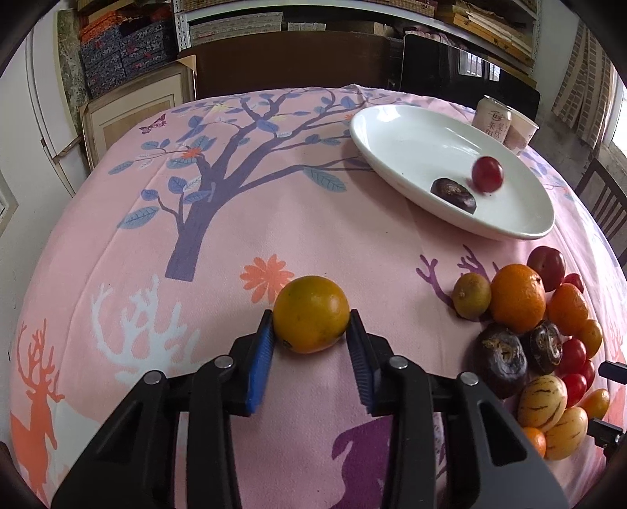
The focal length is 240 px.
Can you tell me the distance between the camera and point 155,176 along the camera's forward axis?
216mm

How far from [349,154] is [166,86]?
37.93 inches

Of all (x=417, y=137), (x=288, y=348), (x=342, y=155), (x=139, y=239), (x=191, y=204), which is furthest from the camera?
(x=417, y=137)

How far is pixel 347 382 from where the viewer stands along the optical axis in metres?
0.11

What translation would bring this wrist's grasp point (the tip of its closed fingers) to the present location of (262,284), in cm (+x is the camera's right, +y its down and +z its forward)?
(-2.9, -1.8, 1.3)

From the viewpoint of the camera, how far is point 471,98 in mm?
768

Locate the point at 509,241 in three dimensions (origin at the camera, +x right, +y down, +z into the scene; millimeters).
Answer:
(188, -15, 170)

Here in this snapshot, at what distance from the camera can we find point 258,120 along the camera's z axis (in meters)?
0.29

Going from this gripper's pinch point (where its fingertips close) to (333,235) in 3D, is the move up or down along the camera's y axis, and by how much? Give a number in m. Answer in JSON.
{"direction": "up", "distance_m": 0.050}

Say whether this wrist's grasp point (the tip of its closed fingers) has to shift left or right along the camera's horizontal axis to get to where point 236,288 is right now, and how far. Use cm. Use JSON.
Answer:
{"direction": "left", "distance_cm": 4.5}

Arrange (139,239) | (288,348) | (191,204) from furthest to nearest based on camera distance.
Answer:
(191,204) → (139,239) → (288,348)

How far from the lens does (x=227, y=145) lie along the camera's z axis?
0.813ft

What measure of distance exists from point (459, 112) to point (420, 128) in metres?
0.28

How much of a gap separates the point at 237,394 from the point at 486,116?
0.44 m

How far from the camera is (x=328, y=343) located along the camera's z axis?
108 mm

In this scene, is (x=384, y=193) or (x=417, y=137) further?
(x=417, y=137)

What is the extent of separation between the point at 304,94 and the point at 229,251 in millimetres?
351

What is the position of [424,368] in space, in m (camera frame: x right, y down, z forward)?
(0.064, 0.061, 0.113)

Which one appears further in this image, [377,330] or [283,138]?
[283,138]

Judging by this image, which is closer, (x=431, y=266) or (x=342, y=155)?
(x=431, y=266)

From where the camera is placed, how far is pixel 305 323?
0.337ft

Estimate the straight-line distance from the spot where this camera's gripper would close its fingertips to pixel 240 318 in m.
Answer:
0.04

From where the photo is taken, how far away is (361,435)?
9.4 centimetres

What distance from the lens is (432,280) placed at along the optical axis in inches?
5.75

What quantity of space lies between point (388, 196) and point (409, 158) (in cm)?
7.6

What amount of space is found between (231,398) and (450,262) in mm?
162

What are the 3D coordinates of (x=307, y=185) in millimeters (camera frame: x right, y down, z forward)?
(-3, -62, 200)
